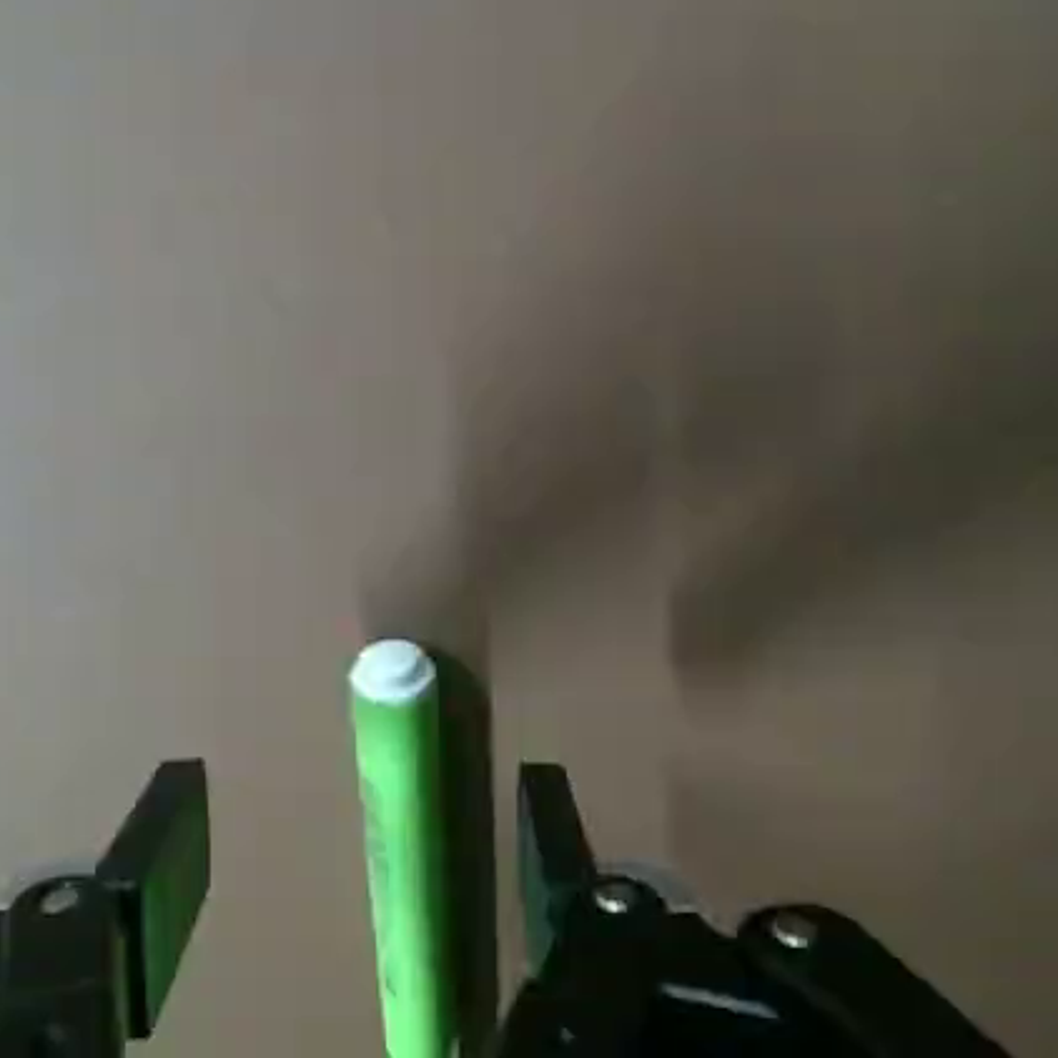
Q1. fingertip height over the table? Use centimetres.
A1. 2.6cm

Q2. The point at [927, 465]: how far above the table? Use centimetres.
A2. 0.0cm

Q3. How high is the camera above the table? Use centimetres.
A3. 15.1cm

